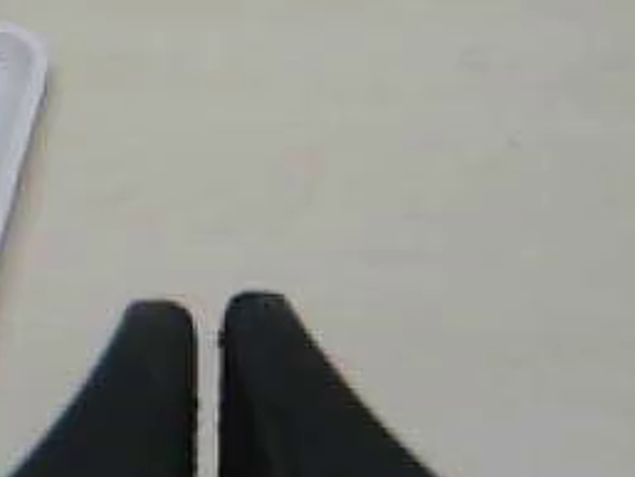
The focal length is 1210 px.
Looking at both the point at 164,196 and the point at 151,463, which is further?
the point at 164,196

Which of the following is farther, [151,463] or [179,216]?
[179,216]

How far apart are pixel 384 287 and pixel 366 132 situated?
8.1 centimetres

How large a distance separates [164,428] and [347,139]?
1.188 ft

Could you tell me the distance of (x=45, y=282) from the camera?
1.254 feet

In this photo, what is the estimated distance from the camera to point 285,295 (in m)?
0.385

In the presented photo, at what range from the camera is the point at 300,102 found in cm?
46.3

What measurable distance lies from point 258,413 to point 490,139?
36.9cm

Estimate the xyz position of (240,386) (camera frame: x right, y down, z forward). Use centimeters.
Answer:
(-0.6, 1.2, 10.0)

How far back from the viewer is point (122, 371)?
0.098 metres

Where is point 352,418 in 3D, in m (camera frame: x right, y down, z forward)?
(0.002, 0.013, 0.093)

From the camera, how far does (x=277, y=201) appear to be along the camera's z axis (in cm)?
41.9

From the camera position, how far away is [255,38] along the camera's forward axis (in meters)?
0.494

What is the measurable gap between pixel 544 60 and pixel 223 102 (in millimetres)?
131

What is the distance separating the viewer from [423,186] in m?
0.430

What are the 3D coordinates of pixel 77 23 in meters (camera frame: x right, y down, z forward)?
(-0.100, -0.089, 0.496)

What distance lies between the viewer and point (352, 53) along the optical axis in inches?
19.32

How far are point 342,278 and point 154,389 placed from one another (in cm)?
29.9

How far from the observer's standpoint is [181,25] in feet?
1.638

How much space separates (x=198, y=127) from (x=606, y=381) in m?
0.168
